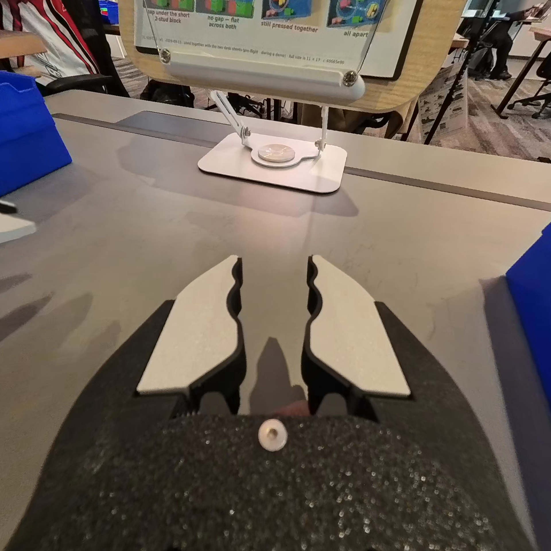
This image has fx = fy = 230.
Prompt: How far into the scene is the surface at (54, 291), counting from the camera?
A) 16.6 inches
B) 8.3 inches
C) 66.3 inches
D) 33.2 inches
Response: B)

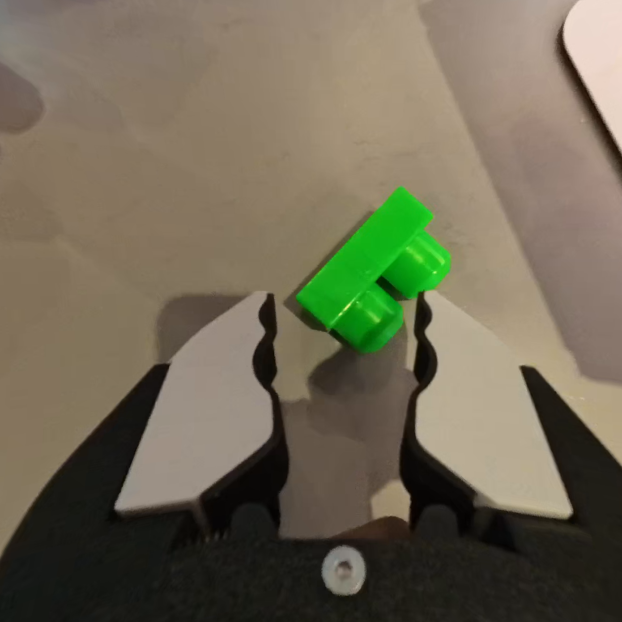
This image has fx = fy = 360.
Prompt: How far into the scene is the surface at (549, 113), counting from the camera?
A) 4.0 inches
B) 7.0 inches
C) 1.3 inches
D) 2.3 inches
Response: B)

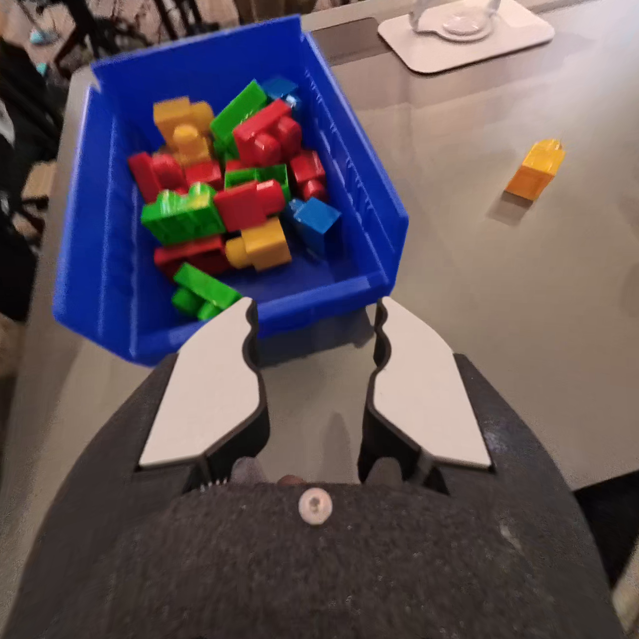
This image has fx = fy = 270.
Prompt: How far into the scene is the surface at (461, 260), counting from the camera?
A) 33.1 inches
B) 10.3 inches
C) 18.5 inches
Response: B)

